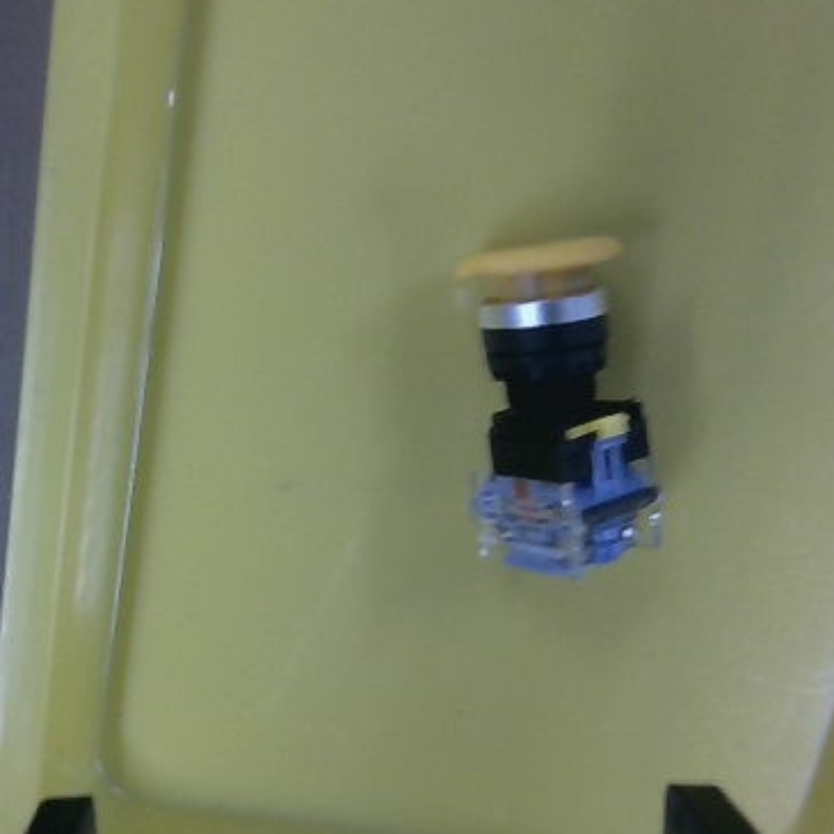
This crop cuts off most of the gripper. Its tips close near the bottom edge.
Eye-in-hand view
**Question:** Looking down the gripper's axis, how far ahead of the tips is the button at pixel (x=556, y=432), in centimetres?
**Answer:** 9.5 cm or so.

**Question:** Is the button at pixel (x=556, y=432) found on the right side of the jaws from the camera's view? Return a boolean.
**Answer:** True

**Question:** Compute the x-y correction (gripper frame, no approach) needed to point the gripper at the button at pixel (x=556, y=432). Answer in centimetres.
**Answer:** You'd move 4.9 cm to the right and 5.0 cm up.

